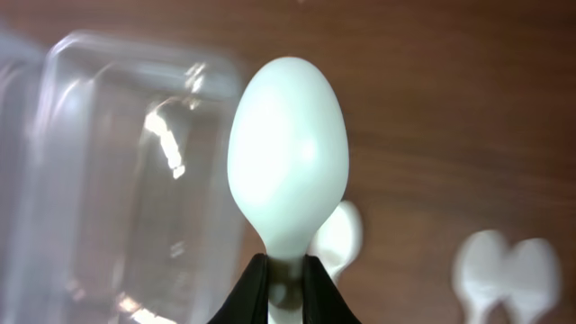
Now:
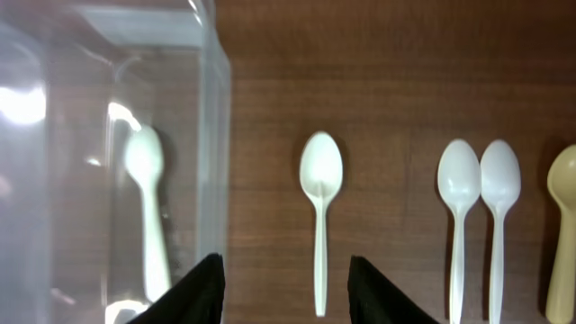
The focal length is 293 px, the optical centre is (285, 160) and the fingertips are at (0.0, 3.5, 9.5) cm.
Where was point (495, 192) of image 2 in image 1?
[522, 294]
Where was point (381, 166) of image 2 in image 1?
[399, 243]
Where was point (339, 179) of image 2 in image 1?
[349, 252]
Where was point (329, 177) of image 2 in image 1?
[342, 248]
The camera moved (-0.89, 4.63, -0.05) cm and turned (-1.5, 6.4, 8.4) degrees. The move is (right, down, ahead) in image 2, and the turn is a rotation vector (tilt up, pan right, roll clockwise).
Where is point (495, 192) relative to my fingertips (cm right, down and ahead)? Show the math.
In image 1: (522, 294)
Lens distortion: small
Without the rotation = (522, 294) rotated by (1.5, -6.4, -8.4) degrees = (485, 244)
Disparity in y = 244 - 192 = 52 px
Pixels from centre = 244 - 160 = 84 px
Depth = (focal length * move down - pixels from centre * move ahead) / disparity = (293 * 4.63 - 84 * (-0.05)) / 52 = (1356.59 - (-4.2)) / 52 = 1360.79 / 52 = 26.2 cm
Right of the camera: about 19.0 cm
Down from the camera: about 2.8 cm
From the fingertips = (right, down, depth) - fingertips = (19.0, 2.8, 26.2) - (0.0, 3.5, 9.5) = (19.0, -0.7, 16.7) cm
Between the fingers? no
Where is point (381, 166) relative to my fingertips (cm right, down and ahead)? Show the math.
In image 1: (399, 243)
Lens distortion: small
Without the rotation = (399, 243) rotated by (1.5, -6.4, -8.4) degrees = (372, 217)
Disparity in y = 217 - 166 = 51 px
Pixels from centre = 217 - 160 = 57 px
Depth = (focal length * move down - pixels from centre * move ahead) / disparity = (293 * 4.63 - 57 * (-0.05)) / 51 = (1356.59 - (-2.85)) / 51 = 1359.44 / 51 = 26.7 cm
Right of the camera = (x - centre x) * depth / focal length = (381 - 285) * 26.7 / 293 = 8.7 cm
Down from the camera = (y - centre y) * depth / focal length = (166 - 160) * 26.7 / 293 = 0.5 cm
From the fingertips = (right, down, depth) - fingertips = (8.7, 0.5, 26.7) - (0.0, 3.5, 9.5) = (8.7, -3.0, 17.2) cm
Between the fingers? no
